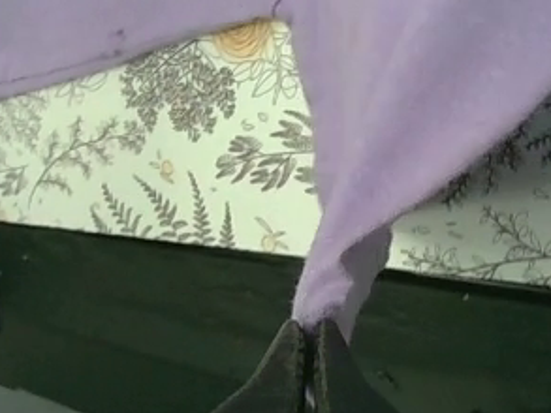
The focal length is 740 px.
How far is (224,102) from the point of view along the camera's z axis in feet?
1.126

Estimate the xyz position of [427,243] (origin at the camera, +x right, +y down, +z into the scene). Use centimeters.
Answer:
(5.9, 1.4, 28.4)

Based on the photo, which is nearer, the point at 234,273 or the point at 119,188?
the point at 234,273

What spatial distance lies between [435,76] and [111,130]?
248 millimetres

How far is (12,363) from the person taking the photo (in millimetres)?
530

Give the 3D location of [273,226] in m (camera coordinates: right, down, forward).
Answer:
(-0.001, 0.009, 0.337)

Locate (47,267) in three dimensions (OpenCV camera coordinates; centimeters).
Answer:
(-14.3, 3.9, 47.2)

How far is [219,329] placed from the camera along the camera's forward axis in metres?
0.374

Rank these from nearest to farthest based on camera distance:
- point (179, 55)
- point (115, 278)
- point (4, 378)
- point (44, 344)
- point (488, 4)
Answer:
point (488, 4), point (179, 55), point (115, 278), point (44, 344), point (4, 378)

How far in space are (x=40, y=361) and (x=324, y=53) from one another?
1.045 feet

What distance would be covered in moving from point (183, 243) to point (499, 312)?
0.173 metres

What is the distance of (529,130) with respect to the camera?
0.250 meters

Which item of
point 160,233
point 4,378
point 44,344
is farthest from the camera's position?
point 4,378

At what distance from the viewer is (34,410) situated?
1.715ft

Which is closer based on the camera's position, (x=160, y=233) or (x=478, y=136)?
(x=478, y=136)

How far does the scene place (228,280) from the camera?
0.364 m

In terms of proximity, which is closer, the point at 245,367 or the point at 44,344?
the point at 245,367

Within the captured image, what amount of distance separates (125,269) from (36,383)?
0.500ft

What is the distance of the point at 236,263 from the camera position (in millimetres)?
358

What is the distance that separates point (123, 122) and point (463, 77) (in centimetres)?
24.1

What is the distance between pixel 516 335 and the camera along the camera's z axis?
26.6 cm

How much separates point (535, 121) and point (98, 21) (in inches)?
9.35

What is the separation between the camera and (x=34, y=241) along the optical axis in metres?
0.476
